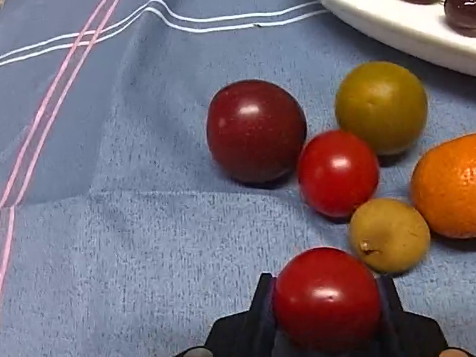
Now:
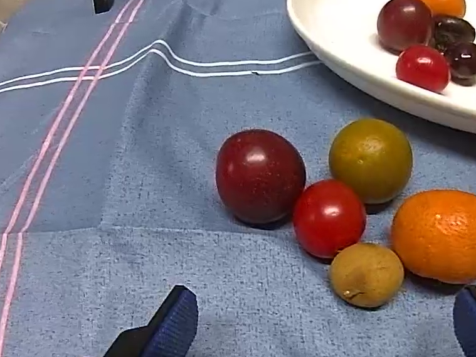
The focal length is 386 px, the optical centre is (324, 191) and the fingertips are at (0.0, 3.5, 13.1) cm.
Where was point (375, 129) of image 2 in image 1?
[384, 72]
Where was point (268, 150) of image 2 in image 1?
[261, 101]
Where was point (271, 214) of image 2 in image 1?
[269, 171]
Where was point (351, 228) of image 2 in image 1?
[362, 182]
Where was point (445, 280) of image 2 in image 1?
[472, 237]
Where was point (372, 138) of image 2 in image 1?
[382, 81]
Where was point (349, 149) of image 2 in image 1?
[355, 93]
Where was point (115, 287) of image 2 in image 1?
[105, 258]
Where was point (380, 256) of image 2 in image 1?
[396, 213]
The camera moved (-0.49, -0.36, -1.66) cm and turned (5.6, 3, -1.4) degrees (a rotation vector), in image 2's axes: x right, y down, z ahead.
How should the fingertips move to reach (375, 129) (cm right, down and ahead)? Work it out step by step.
Match in image 1: (384, 72)
Lens distortion: too large to triangulate
Depth by eye: about 16.0 cm
Right of the camera = (x - centre x) * depth / focal length = (375 - 324) * 16.0 / 386 = 2.1 cm
Down from the camera = (y - centre y) * depth / focal length = (129 - 191) * 16.0 / 386 = -2.6 cm
From the fingertips = (right, down, depth) - fingertips = (2.1, -2.6, 16.0) - (0.0, 3.5, 13.1) = (2.1, -6.1, 2.9) cm
Would closing now pinch that exact spot? no
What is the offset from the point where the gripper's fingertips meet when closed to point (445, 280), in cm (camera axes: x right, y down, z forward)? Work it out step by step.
Match in image 1: (472, 237)
Lens distortion: small
With the camera's turn undone = (472, 237) rotated by (-5.6, -3, 1.4) degrees = (450, 278)
Shift in x = 450 - 445 = 5 px, too small to triangulate
Depth by eye: about 13.8 cm
Right of the camera: about 4.6 cm
Down from the camera: about 3.4 cm
From the fingertips = (right, down, depth) - fingertips = (4.6, 3.4, 13.8) - (0.0, 3.5, 13.1) = (4.6, -0.1, 0.7) cm
Would closing now pinch that exact spot? maybe
